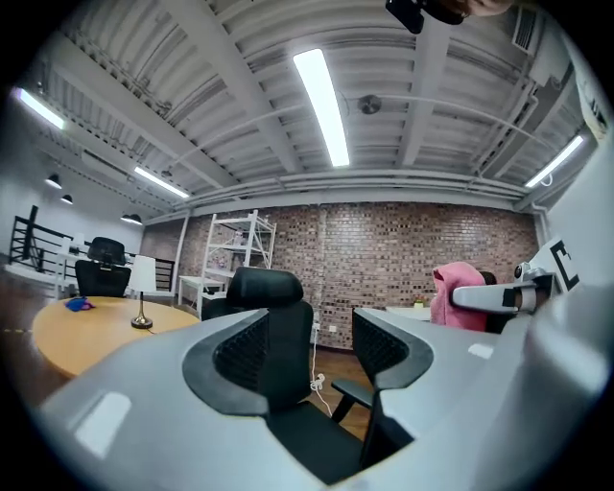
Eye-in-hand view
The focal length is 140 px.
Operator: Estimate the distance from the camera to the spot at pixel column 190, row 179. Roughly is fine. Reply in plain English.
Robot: The camera sees the spot at pixel column 190, row 179 at a depth of 9 ft.
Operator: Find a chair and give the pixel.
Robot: column 272, row 326
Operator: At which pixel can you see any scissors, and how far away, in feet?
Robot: I don't see the scissors anywhere in the frame.
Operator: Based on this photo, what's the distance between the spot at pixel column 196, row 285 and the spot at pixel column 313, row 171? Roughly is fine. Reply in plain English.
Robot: The spot at pixel column 313, row 171 lies at a distance from the spot at pixel column 196, row 285 of about 10 ft.
